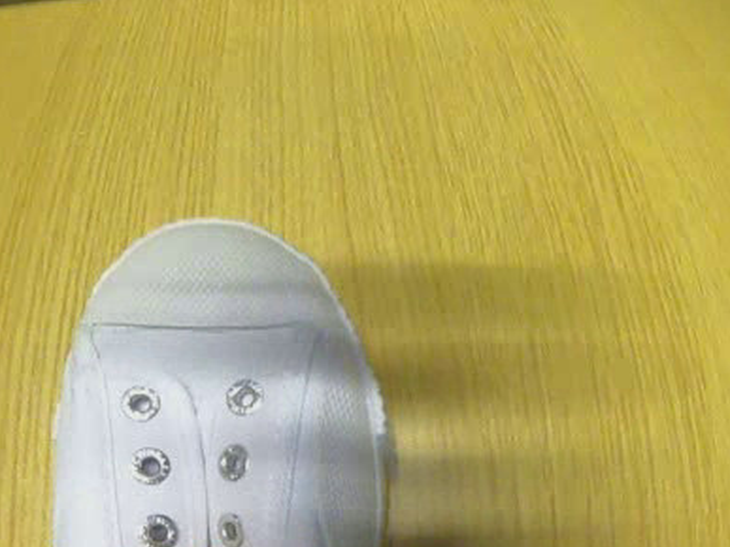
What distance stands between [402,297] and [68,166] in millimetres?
151

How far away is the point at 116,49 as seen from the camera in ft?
0.902

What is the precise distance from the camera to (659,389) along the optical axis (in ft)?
0.675

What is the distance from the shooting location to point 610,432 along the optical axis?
196 millimetres

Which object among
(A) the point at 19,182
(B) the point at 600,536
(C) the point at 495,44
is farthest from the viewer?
(C) the point at 495,44

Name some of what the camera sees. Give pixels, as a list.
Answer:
- white canvas shoe (215, 427)

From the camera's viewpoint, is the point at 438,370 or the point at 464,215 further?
the point at 464,215

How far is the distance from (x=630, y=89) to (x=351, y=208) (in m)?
0.173

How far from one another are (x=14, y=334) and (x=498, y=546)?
0.188 metres

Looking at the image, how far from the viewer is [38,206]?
22.6 cm

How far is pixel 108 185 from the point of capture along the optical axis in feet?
0.763

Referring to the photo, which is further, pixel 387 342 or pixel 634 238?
pixel 634 238

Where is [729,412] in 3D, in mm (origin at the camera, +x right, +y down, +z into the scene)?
(142, 56, 203)

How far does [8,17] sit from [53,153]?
146mm

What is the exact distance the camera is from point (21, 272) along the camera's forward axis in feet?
0.690

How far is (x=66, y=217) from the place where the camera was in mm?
224

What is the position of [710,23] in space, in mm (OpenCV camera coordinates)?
(236, -199, 340)

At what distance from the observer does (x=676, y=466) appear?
7.54 inches
